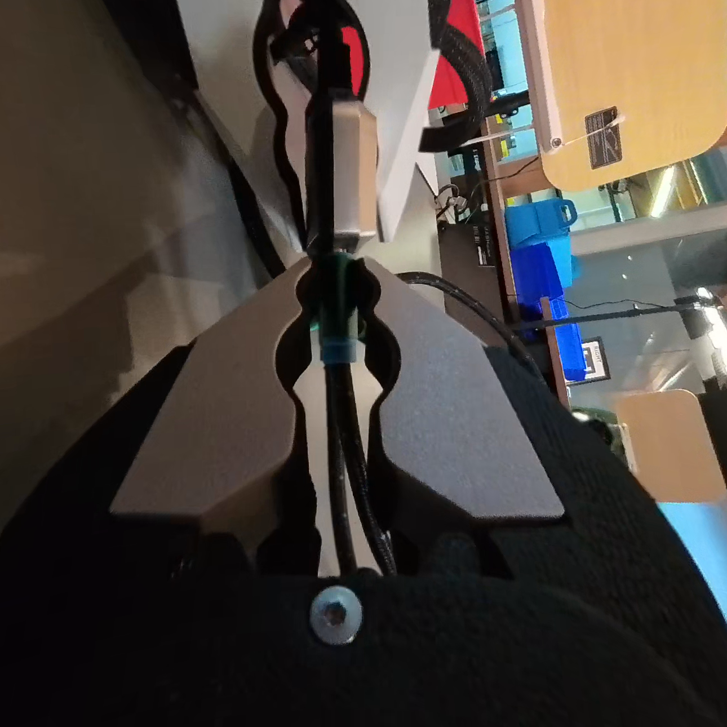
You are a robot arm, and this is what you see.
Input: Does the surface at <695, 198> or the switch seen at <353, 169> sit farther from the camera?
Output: surface at <695, 198>
